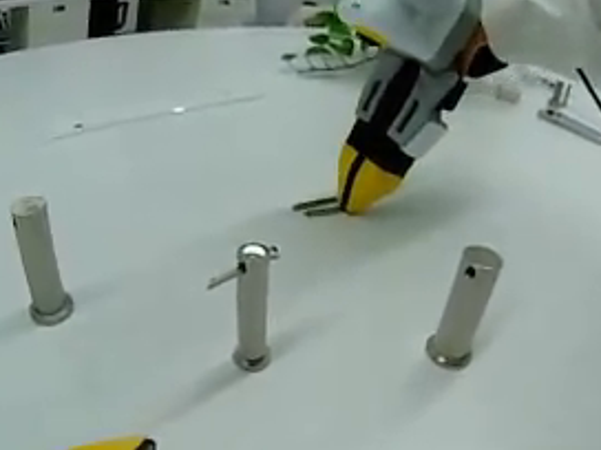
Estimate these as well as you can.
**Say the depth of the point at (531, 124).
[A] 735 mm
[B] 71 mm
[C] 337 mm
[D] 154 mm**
A

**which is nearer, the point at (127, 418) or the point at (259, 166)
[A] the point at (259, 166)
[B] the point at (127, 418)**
B

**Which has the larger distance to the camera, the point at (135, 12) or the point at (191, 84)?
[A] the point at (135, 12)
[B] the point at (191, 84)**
A

